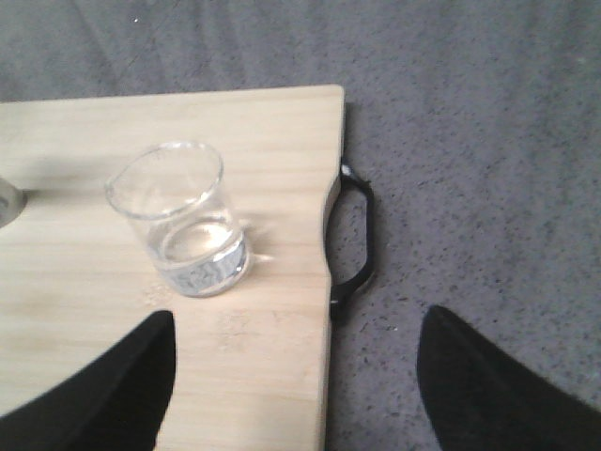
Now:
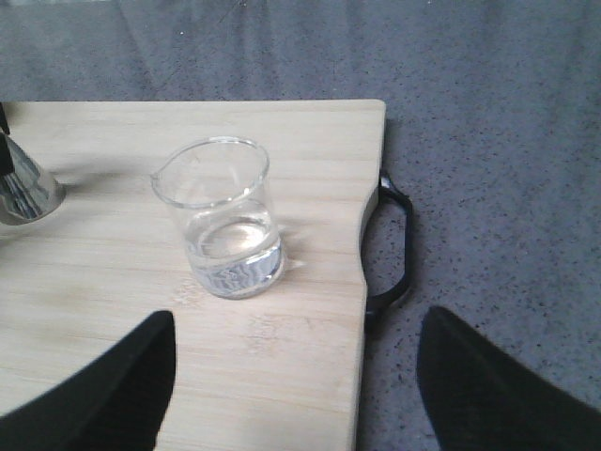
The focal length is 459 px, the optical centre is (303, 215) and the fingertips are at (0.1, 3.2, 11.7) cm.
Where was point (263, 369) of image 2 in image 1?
[233, 365]
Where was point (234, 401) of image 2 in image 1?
[208, 397]
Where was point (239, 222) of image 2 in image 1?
[201, 222]
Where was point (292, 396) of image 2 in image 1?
[263, 388]
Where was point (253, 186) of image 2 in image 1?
[210, 190]
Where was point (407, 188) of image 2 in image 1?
[368, 173]
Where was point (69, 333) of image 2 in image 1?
[41, 341]
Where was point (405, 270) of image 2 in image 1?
[368, 255]
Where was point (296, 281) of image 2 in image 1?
[261, 275]
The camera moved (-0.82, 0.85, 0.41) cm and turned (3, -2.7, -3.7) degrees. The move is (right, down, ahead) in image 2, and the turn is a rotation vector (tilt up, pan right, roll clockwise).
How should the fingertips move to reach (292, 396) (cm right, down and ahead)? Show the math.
In image 1: (263, 388)
Lens distortion: small
Corrected for the turn = (263, 388) rotated by (-3, 2.7, 3.7) degrees = (272, 413)
Parallax in x = 272 - 292 = -20 px
Pixels from centre = 272 - 303 = -31 px
Depth = (focal length * move right - pixels from centre * move ahead) / parallax = (459 * (-0.82) - (-31) * 0.41) / (-20) = (-376.38 - (-12.71)) / (-20) = -363.67 / (-20) = 18.2 cm
Right of the camera = (x - centre x) * depth / focal length = (292 - 303) * 18.2 / 459 = -0.4 cm
Down from the camera = (y - centre y) * depth / focal length = (396 - 215) * 18.2 / 459 = 7.2 cm
Offset = (right, down, depth) - fingertips = (-0.4, 7.2, 18.2) - (0.1, 3.2, 11.7) = (-0.5, 4.0, 6.5) cm
Would closing now pinch that exact spot? no
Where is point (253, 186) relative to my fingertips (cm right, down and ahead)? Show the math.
In image 1: (210, 190)
Lens distortion: small
Corrected for the turn = (210, 190) rotated by (-3, 2.7, 3.7) degrees = (233, 209)
Parallax in y = 209 - 186 = 23 px
Pixels from centre = 209 - 215 = -6 px
Depth = (focal length * move down - pixels from centre * move ahead) / parallax = (459 * 0.85 - (-6) * 0.41) / 23 = (390.15 - (-2.46)) / 23 = 392.61 / 23 = 17.1 cm
Right of the camera = (x - centre x) * depth / focal length = (253 - 303) * 17.1 / 459 = -1.9 cm
Down from the camera = (y - centre y) * depth / focal length = (186 - 215) * 17.1 / 459 = -1.1 cm
Offset = (right, down, depth) - fingertips = (-1.9, -1.1, 17.1) - (0.1, 3.2, 11.7) = (-2.0, -4.3, 5.4) cm
Would closing now pinch that exact spot? no
